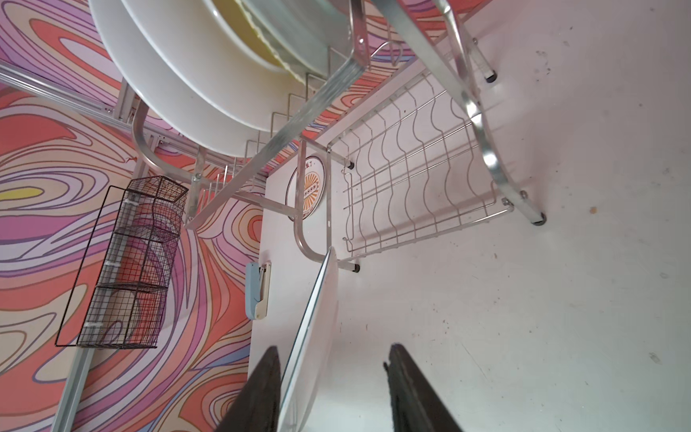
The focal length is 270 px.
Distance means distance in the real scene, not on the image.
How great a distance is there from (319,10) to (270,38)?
0.033 metres

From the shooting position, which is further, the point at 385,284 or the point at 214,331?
the point at 214,331

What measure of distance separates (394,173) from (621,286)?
33.8cm

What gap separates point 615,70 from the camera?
329 millimetres

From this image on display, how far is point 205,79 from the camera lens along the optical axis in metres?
0.176

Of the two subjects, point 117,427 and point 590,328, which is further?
point 117,427

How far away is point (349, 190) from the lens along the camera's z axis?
62.0cm

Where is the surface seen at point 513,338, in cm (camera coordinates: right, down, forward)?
(20.2, 13.8, 33.8)

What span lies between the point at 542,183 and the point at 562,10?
240mm

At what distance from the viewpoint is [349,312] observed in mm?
534

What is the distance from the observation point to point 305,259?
0.681 meters

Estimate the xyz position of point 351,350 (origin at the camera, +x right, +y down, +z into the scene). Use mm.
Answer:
(9, 235, 507)

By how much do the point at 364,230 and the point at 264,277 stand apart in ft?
1.260

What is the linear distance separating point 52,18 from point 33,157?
0.298 m

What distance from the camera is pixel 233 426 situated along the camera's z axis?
0.202ft

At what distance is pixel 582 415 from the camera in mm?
285

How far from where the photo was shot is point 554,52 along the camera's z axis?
1.248 ft

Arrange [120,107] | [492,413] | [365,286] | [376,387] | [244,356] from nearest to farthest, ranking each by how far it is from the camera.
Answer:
[492,413] < [376,387] < [365,286] < [120,107] < [244,356]

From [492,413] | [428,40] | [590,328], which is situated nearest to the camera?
[428,40]

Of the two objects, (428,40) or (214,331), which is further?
(214,331)

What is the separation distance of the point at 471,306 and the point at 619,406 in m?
0.145

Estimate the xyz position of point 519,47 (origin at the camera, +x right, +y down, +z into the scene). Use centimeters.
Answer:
(26.4, -24.1, 41.6)

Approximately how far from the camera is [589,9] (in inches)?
14.30
